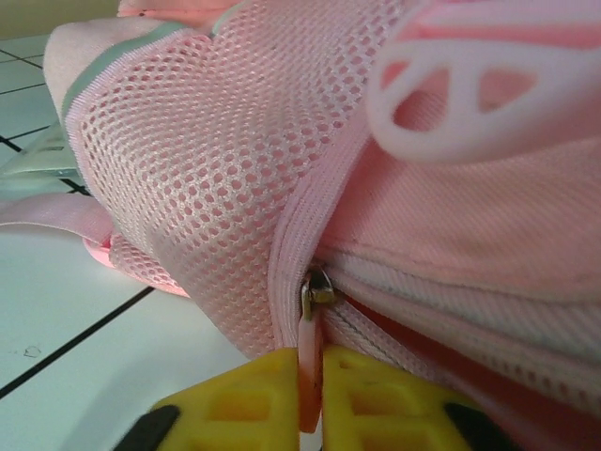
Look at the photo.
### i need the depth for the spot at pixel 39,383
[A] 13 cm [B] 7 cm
A

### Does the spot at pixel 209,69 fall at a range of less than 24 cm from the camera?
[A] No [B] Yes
B

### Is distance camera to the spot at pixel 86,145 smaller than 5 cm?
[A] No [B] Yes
A

